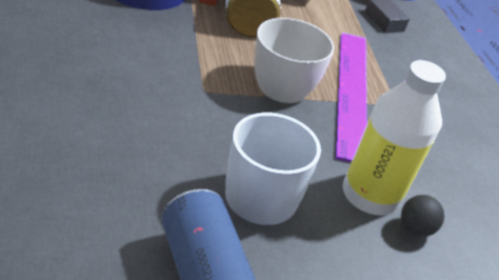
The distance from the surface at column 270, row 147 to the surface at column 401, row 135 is 0.125 m.
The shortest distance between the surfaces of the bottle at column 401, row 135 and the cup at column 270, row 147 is 0.047 m.
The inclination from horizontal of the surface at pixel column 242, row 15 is 90 degrees.
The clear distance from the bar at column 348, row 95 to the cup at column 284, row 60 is 0.032 m.
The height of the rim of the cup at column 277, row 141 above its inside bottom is 0.061 m.
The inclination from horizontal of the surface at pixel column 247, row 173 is 89 degrees.
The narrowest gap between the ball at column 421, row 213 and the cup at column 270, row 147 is 0.093 m.
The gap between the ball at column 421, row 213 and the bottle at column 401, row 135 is 0.006 m.
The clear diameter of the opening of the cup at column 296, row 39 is 0.081 m.
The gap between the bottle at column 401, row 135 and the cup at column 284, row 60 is 0.102 m.
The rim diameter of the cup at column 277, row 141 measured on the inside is 0.071 m.
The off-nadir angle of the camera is 50 degrees.
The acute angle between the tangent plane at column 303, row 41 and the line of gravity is 6 degrees.
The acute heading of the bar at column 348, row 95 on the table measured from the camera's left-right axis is 82 degrees.
